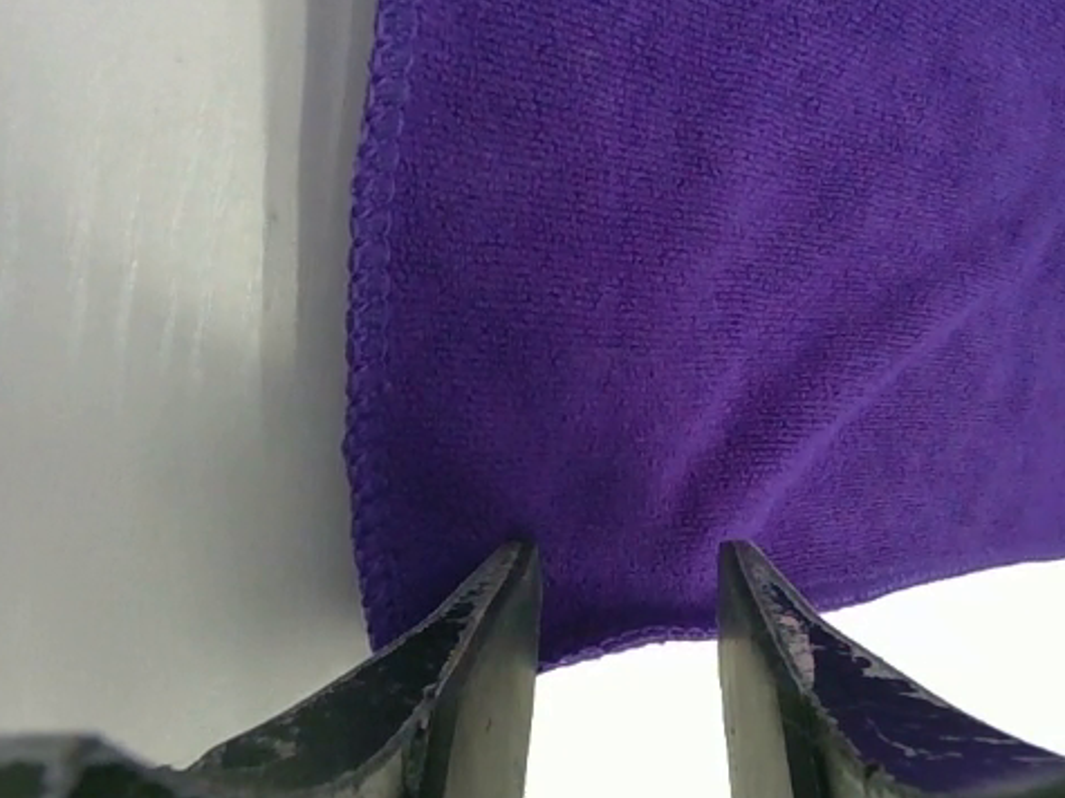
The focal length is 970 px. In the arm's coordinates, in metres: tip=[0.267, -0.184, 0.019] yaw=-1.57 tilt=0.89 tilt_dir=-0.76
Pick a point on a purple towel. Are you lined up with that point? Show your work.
Purple towel: at (837, 283)
Spot straight below the gripper: (586, 546)
Offset right in the picture ≈ 0.059 m
Offset up in the picture ≈ 0.037 m
Picture right, in the arm's axes = (cos(yaw), sin(yaw)) = (cos(-1.57), sin(-1.57)) = (0.001, -1.000)
Picture up, in the arm's axes = (-sin(yaw), cos(yaw)) = (1.000, 0.001)
Move = offset right × picture right + offset up × picture up = 0.059 × (0.001, -1.000) + 0.037 × (1.000, 0.001) = (0.037, -0.059) m
New position = tip + move = (0.267, -0.184) + (0.037, -0.059) = (0.304, -0.243) m
Distance to move = √(0.037² + (-0.059)²) = 0.070 m
Lined up (within 0.02 m)? 0.070 ≥ 0.02, so no
